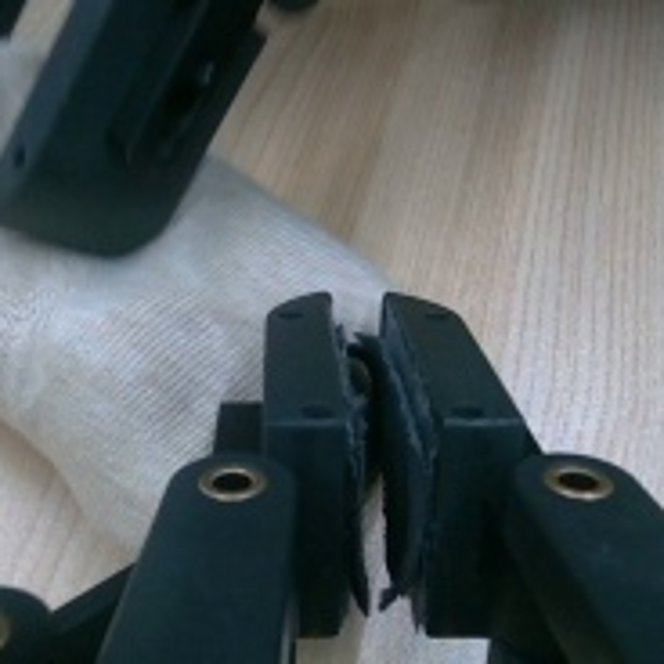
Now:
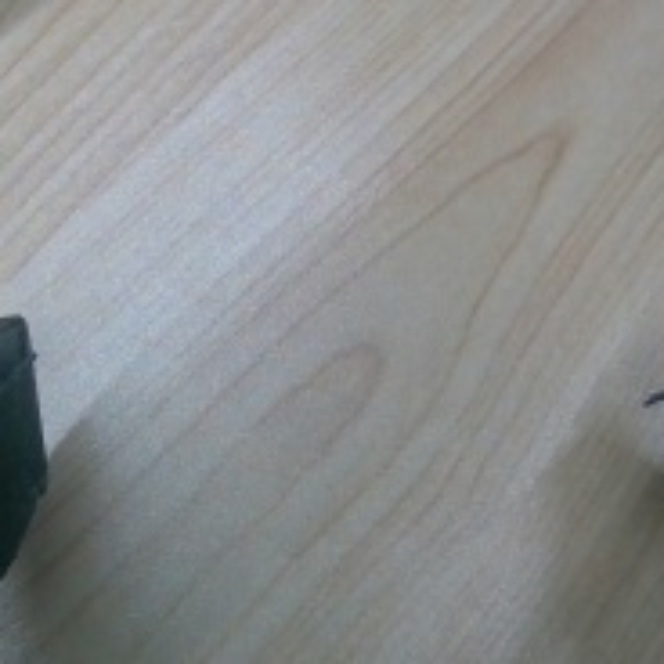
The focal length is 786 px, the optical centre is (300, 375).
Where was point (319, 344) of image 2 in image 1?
out of view
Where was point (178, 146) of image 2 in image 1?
out of view
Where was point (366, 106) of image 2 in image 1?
out of view
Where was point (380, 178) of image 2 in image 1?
out of view
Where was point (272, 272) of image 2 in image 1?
out of view
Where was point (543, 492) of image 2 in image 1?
out of view
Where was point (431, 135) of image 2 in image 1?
out of view
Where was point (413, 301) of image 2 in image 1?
out of view
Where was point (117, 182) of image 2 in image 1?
out of view
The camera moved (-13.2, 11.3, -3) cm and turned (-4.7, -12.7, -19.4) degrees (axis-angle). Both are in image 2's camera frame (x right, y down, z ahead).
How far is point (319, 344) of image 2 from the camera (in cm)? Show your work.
Match in image 1: out of view, so can't triangulate
Depth by eye ~ 10.8 cm
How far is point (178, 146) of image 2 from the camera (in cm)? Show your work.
Match in image 1: out of view, so can't triangulate
Depth by eye ~ 12.3 cm
